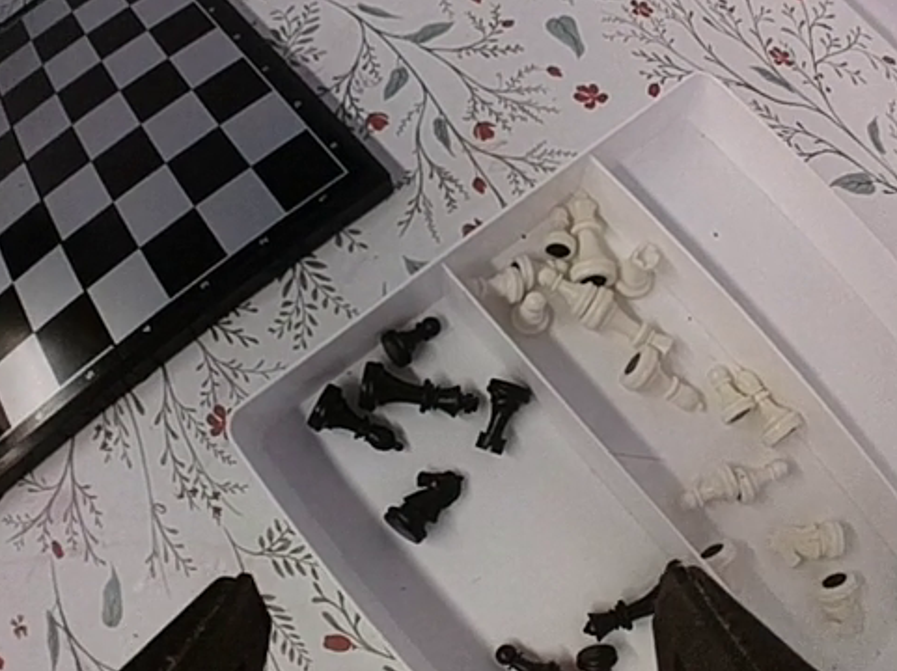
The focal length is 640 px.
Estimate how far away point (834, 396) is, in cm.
24.9
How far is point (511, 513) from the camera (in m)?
0.234
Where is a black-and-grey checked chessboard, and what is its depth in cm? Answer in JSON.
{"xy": [120, 164], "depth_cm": 27.8}
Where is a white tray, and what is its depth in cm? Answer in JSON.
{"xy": [564, 528], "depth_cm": 23.2}
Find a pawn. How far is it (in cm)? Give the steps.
Position in the image: (331, 412)
Opposite edges: (317, 400), (378, 450)
Span in pixels = √((378 − 317)² + (450 − 400)²) = 79 px
True span ≈ 3.1 cm
Distance from the camera = focal length × true span ÷ span in pixels = 640 × 3.1 ÷ 79 = 25.1 cm
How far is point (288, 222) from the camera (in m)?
0.266
